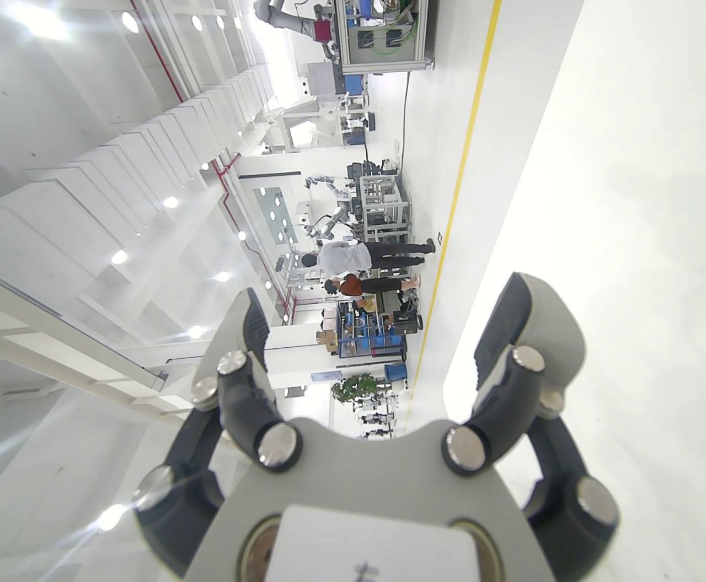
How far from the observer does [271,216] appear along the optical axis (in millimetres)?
6690

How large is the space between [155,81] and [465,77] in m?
5.317

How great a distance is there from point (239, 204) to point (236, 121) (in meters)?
1.720

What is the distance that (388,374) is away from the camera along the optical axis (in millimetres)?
5796

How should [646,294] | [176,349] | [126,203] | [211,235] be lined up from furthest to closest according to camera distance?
[211,235]
[176,349]
[126,203]
[646,294]

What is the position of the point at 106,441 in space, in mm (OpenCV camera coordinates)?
(-3749, 2366, 3418)

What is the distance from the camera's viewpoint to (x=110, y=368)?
2976mm

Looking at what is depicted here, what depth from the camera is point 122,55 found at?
3.672m

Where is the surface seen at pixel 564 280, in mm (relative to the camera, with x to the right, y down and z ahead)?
(216, 10, 278)

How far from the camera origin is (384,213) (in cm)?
420.8

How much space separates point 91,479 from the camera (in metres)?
3.245

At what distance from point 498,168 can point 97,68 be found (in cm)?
545.0

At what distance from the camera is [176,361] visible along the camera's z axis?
3.792m

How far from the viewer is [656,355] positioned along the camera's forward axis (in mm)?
195

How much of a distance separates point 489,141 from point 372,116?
17.889ft

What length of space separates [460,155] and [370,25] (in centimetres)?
160.3

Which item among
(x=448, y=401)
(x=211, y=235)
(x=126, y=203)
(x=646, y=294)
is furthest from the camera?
(x=211, y=235)

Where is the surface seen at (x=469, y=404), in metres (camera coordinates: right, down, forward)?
(0.233, 0.324, 0.597)

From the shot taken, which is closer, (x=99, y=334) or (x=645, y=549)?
(x=645, y=549)

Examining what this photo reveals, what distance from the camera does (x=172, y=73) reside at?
438.5cm

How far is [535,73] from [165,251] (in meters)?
4.874

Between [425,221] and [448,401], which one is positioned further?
[425,221]
